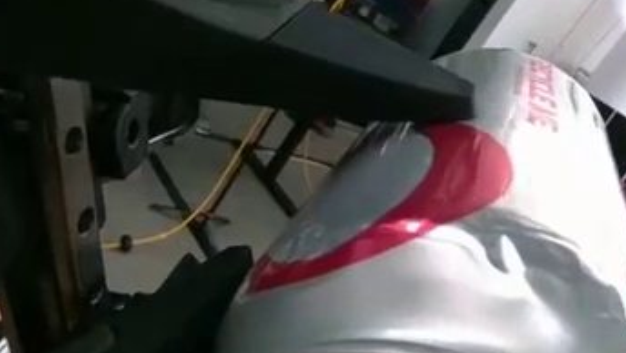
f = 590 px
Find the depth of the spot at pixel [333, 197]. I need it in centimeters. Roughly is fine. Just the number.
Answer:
9
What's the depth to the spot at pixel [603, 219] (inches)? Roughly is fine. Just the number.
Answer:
3
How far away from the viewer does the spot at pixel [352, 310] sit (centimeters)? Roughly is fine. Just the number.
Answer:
7
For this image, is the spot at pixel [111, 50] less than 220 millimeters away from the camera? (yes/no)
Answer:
yes
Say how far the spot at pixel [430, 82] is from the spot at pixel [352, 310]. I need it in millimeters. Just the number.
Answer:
47
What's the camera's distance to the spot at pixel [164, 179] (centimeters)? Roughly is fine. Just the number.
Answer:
280
